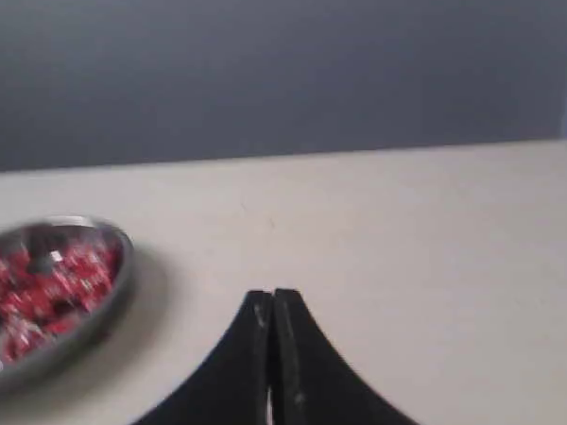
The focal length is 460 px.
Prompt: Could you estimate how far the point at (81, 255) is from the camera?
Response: 0.490 m

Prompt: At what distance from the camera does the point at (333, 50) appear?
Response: 0.692 m

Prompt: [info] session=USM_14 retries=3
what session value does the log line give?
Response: the session value is USM_14.

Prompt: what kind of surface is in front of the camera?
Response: it's a plain, flat, light-coloured surface, like a tabletop.

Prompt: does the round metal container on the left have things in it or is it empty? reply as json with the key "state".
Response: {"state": "has things in it"}

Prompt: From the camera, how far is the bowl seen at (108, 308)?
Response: 0.387 m

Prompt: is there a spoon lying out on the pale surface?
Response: no, there's no spoon on it.

